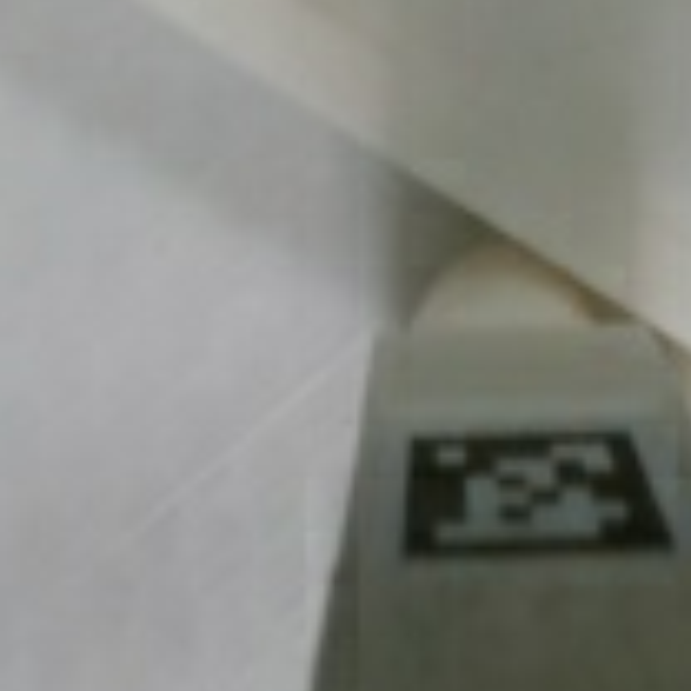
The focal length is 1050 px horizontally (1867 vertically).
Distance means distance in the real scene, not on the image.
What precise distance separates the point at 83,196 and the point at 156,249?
0.011 meters

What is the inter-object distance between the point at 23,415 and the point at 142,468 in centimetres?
1.7

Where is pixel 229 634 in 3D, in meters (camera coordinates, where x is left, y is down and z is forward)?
(0.017, 0.024, 0.159)

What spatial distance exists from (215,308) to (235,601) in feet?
0.081

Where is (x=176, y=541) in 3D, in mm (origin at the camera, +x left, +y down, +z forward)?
(25, 16, 158)

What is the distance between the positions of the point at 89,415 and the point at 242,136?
3.2 centimetres

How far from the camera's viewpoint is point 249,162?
151 mm

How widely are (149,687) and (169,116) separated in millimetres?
48

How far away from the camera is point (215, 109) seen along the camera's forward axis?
0.151m

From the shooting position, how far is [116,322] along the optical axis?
0.156m

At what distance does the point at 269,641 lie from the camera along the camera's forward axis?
0.518 feet

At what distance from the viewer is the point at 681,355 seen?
0.121 meters

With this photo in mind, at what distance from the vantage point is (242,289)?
15.3 centimetres

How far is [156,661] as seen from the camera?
160 millimetres

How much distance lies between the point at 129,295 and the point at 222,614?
0.096 feet

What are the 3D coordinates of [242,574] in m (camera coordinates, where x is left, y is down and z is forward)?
(0.015, 0.019, 0.157)

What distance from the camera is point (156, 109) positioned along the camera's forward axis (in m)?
0.152

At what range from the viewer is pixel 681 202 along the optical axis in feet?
0.388
